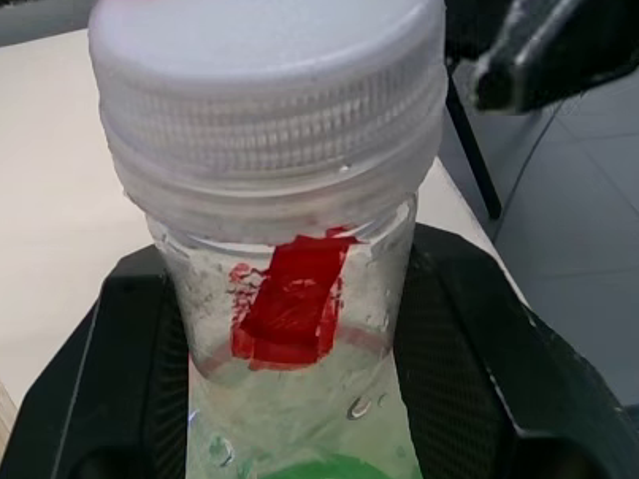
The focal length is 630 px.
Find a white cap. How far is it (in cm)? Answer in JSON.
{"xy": [273, 80], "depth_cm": 5.4}
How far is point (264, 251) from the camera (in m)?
0.065
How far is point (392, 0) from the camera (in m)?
0.060
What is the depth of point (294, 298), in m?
0.068
